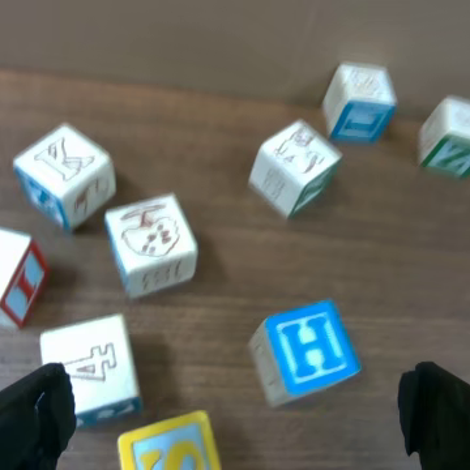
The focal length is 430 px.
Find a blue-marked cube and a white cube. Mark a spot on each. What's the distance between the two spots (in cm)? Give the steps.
Blue-marked cube: at (360, 98), depth ≈ 23.6 cm
White cube: at (64, 169), depth ≈ 18.2 cm
Offset in the image plane ≈ 15.1 cm
Depth offset = 23.6 - 18.2 = 5.4 cm
Total distance = sqrt(offset in the image plane^2 + depth offset^2) = sqrt(15.1^2 + 5.4^2) = 16.0 cm
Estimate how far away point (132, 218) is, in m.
0.17
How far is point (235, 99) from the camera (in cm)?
26.4
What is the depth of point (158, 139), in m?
0.24
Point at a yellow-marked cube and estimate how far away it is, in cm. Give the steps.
Location: (171, 444)
Opposite edges: (119, 440), (213, 440)
Size in the image = 213 - 119 = 94 px
Actual size ≈ 3.0 cm
Depth = focal length * actual size / size in the image = 430 * 3.0 / 94 = 13.7 cm
